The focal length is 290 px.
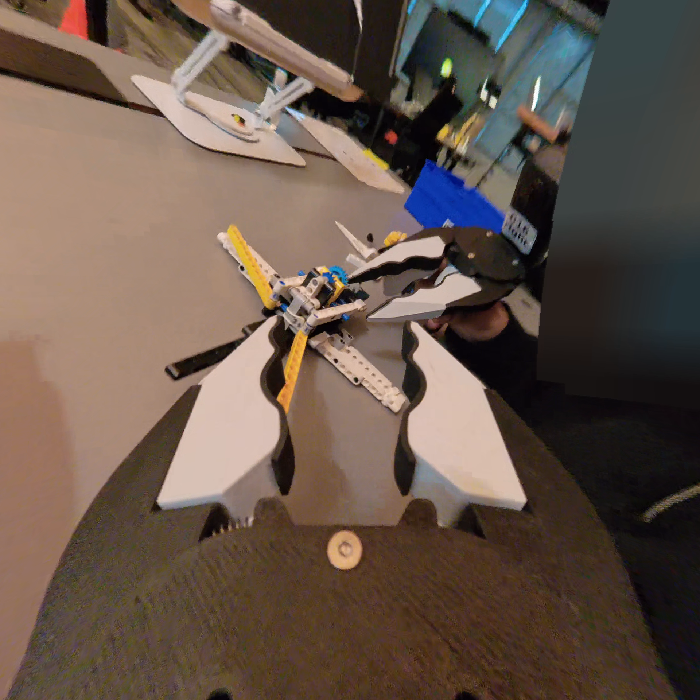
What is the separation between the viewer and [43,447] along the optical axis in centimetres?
13.7

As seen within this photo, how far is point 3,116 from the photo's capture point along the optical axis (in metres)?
0.25

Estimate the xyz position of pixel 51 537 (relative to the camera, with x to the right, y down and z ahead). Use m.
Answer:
(-0.123, 0.078, 0.122)

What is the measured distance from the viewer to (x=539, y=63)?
491.9 centimetres

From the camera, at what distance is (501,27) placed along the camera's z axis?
15.982ft

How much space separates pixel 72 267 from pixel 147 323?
0.201 ft

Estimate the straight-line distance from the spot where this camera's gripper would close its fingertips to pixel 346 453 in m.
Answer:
0.11

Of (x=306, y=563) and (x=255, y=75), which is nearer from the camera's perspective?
(x=306, y=563)

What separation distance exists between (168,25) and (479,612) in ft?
16.09

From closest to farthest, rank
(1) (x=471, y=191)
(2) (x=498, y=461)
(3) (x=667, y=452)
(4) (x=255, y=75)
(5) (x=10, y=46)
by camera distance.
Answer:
(2) (x=498, y=461) < (3) (x=667, y=452) < (5) (x=10, y=46) < (1) (x=471, y=191) < (4) (x=255, y=75)

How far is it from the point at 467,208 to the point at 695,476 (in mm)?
549

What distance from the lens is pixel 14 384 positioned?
14.5 cm

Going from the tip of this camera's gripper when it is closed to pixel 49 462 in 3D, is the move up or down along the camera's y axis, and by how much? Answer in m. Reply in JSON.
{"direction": "down", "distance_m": 0.066}

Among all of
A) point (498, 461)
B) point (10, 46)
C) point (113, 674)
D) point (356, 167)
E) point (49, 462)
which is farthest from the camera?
point (356, 167)

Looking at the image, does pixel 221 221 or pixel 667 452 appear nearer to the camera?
pixel 667 452

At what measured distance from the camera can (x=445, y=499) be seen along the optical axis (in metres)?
0.07

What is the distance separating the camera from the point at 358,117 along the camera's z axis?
2860mm

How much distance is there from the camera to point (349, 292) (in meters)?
0.27

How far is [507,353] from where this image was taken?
1.145ft

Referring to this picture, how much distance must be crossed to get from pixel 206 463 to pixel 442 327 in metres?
0.38

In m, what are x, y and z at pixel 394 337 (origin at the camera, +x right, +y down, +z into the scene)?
(0.051, -0.014, 0.339)

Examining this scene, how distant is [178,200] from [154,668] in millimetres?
354

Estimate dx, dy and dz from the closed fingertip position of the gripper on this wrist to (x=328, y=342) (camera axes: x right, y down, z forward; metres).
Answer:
(-0.019, 0.008, 0.111)

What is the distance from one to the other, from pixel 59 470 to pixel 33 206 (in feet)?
0.65

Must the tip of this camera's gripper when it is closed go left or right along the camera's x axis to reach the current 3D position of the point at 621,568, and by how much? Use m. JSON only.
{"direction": "right", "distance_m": 0.049}

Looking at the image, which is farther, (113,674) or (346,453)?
(346,453)

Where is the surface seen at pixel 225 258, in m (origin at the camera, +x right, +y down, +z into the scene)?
(-0.118, -0.087, 0.278)
